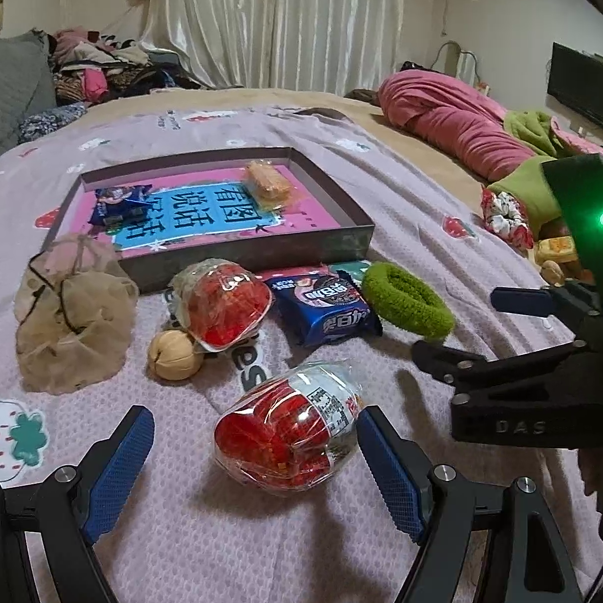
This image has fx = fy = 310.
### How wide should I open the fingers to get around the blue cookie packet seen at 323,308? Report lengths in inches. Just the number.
2.2

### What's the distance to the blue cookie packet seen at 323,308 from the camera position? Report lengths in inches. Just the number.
7.3

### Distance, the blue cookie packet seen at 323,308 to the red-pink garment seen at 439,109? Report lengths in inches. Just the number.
33.8

